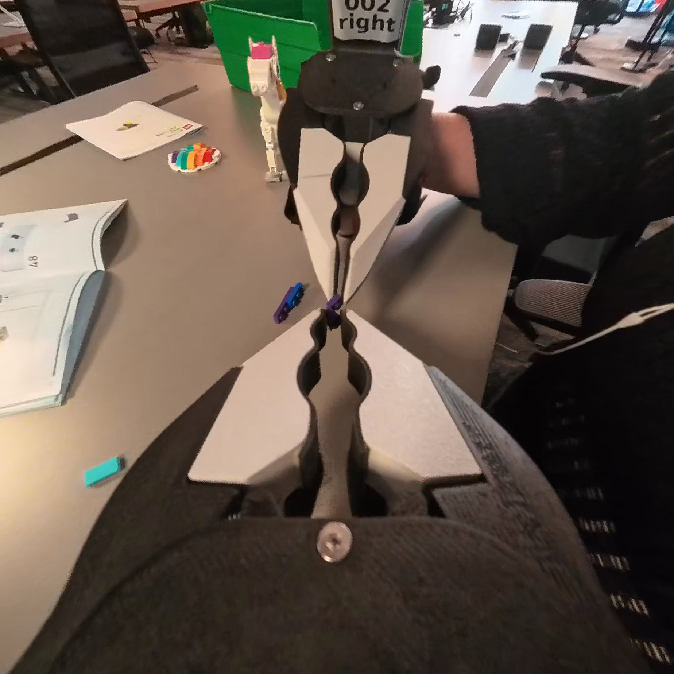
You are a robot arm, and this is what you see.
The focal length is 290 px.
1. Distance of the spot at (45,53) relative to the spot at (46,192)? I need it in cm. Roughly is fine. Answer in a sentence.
The segment joining the spot at (46,192) and the spot at (45,53) has a length of 186 centimetres.
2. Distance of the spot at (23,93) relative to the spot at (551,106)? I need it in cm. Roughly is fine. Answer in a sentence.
The segment joining the spot at (551,106) and the spot at (23,93) has a length of 512 centimetres.
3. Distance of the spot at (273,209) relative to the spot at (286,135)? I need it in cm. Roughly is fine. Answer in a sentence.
The segment joining the spot at (286,135) and the spot at (273,209) has a length of 15 centimetres.
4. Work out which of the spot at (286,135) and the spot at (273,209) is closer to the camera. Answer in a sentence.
Depth-wise, of the spot at (286,135) and the spot at (273,209), the nearer is the spot at (286,135).
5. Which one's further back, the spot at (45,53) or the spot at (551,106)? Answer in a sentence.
When the spot at (45,53) and the spot at (551,106) are compared by camera distance, the farther is the spot at (45,53).
